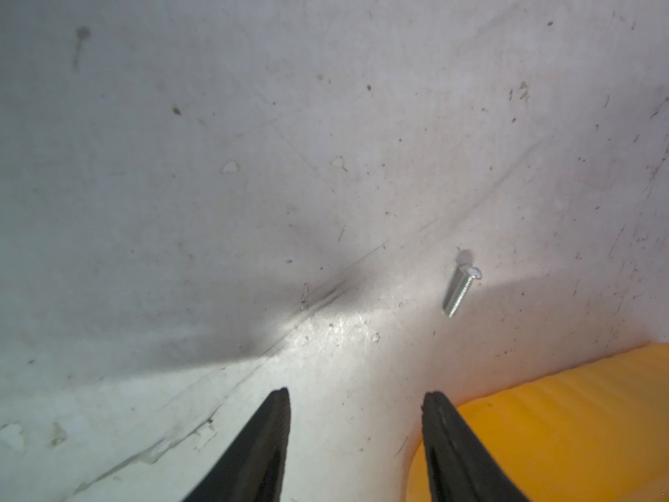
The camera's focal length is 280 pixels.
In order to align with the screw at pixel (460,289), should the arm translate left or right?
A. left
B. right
B
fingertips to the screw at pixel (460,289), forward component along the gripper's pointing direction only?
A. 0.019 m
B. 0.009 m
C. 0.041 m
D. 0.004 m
C
